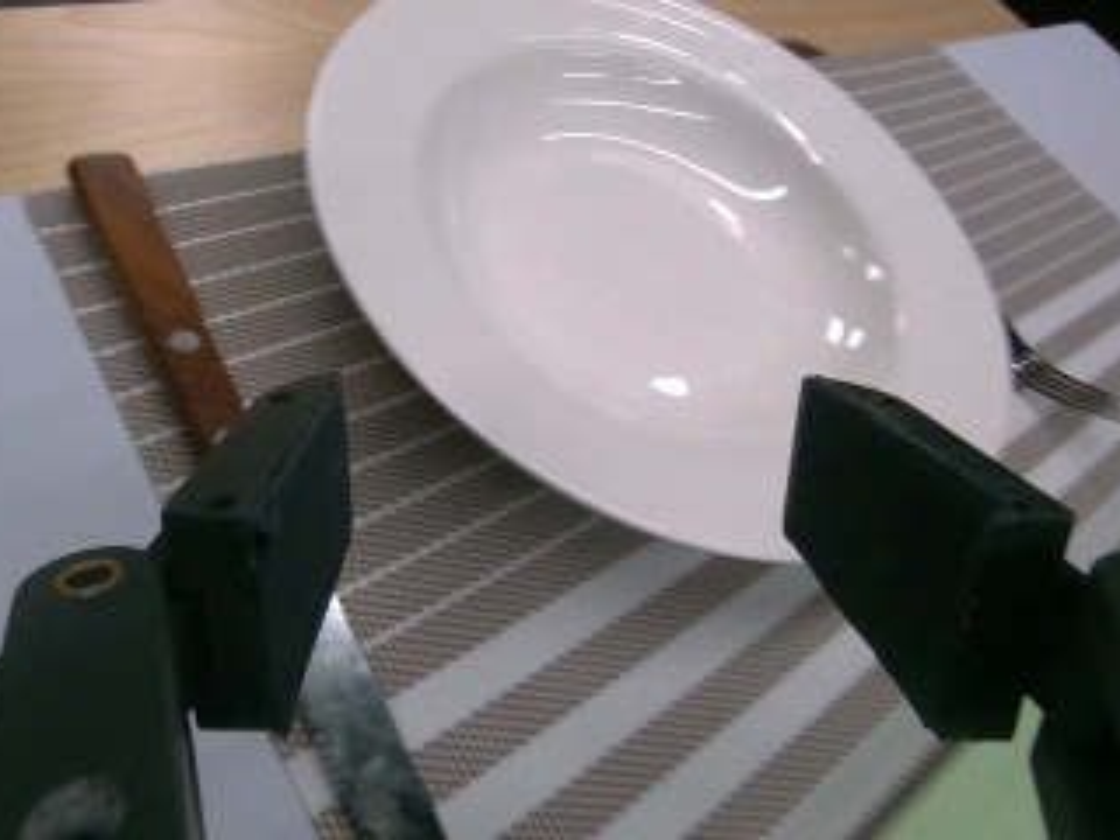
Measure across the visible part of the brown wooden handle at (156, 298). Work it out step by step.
Actual size ≈ 1.4 cm
Opposite edges: (130, 311), (187, 285)
Apparent size = √((187 − 130)² + (311 − 285)²) = 63 px
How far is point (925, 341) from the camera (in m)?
0.229
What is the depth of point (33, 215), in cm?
19.2
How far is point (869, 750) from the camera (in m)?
0.188
